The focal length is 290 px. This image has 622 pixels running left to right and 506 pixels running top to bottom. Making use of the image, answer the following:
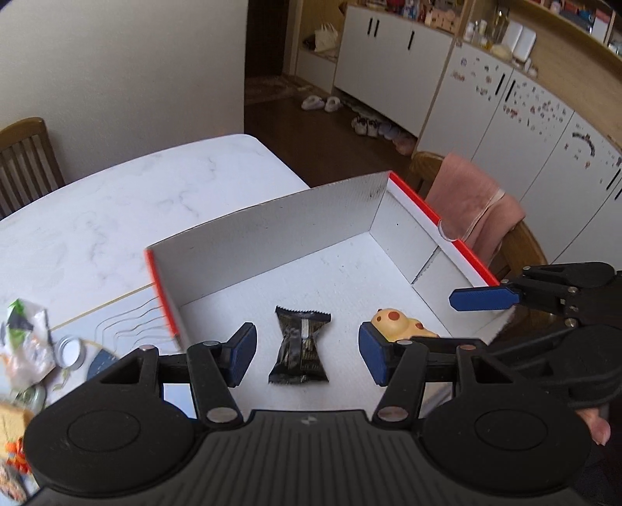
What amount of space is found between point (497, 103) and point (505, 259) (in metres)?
1.311

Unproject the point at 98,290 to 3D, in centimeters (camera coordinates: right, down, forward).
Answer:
(-26.3, 3.8, 29.5)

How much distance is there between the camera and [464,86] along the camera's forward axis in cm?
130.9

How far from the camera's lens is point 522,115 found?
1099 millimetres

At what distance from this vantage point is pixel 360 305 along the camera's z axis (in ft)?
1.085

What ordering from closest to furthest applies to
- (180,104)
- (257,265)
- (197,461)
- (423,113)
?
1. (197,461)
2. (257,265)
3. (180,104)
4. (423,113)

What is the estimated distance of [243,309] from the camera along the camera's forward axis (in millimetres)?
309

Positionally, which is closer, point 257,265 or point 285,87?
point 257,265

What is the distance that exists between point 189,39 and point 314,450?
1.229 m

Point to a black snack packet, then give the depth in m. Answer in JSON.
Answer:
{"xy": [299, 346], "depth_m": 0.262}

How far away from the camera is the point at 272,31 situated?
2.185 meters

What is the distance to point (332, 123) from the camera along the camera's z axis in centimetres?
212.0

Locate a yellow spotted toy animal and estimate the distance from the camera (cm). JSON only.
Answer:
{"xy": [397, 323], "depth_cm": 27.0}

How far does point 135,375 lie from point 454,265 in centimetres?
29.4

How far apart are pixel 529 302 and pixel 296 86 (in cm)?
285.8

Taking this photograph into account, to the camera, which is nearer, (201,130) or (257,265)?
(257,265)

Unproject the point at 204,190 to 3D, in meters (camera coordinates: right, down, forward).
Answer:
(-0.159, -0.107, 0.418)

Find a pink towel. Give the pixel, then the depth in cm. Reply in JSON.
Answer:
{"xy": [474, 202], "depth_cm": 49.2}

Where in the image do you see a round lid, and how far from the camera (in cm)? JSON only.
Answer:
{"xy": [70, 352], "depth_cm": 23.6}

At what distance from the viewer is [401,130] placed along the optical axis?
1979 mm

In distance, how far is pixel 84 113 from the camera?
2.431ft
